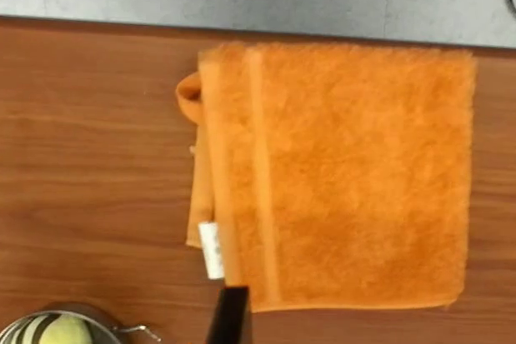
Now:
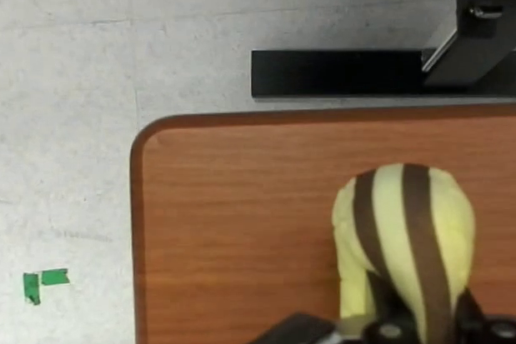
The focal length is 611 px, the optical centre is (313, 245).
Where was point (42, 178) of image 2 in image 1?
out of view
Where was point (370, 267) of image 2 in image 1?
moved
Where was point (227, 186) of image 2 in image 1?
out of view
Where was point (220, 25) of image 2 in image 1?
out of view
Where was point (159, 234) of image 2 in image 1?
out of view
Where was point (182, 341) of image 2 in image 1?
out of view
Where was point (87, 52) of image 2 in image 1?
out of view
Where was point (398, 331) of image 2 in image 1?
on the gripper
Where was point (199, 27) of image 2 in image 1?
out of view
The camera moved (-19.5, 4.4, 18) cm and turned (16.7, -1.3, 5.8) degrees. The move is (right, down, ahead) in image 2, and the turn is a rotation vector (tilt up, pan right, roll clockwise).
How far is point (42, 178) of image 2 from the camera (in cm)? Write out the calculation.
Match in image 1: out of view, so can't triangulate
Depth ~ 95.6 cm
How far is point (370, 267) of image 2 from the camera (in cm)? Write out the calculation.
Match in image 1: it moved, so can't triangulate
Depth ~ 16.1 cm
